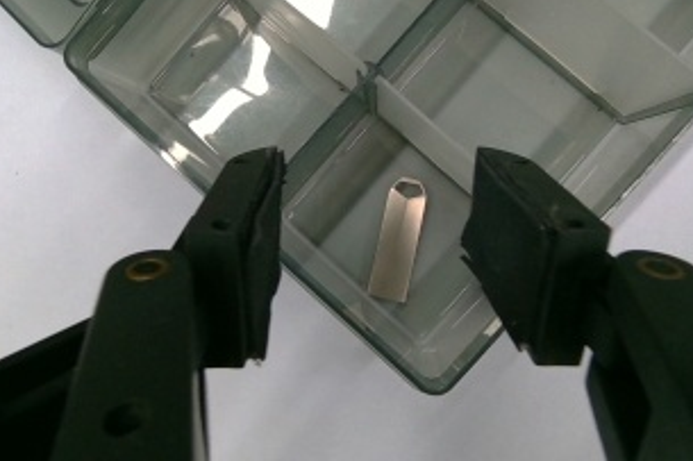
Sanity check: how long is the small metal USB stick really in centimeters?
3.8 cm or so.
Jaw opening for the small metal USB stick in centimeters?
1.1 cm or so.
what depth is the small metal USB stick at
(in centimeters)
Roughly 15.6 cm.
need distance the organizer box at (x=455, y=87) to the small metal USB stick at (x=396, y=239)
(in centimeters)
Best guess: 5.2 cm.
